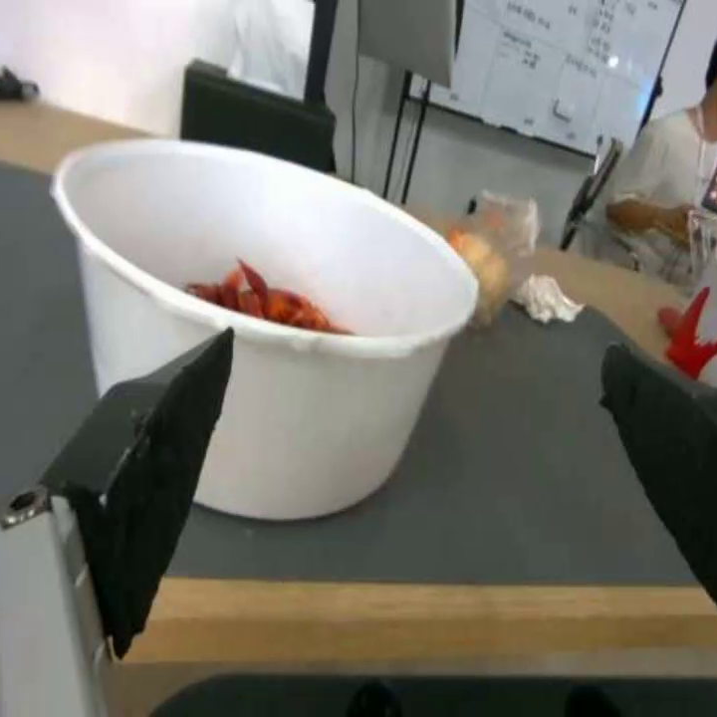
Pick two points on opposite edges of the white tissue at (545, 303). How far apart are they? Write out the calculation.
Physical span ~ 4.6 cm
Edges: (532, 318), (560, 288)
Span in the image = sqrt((560 - 532)**2 + (318 - 288)**2) = 41 px
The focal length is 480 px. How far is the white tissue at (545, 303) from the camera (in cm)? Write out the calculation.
Distance from the camera = focal length * physical span / span in the image = 480 * 4.6 / 41 = 53.9 cm
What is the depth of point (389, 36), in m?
1.828
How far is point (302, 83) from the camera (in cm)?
67.3
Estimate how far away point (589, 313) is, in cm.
64.8
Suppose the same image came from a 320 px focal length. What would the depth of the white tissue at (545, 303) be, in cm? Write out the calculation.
Distance from the camera = focal length * physical span / span in the image = 320 * 4.6 / 41 = 35.9 cm
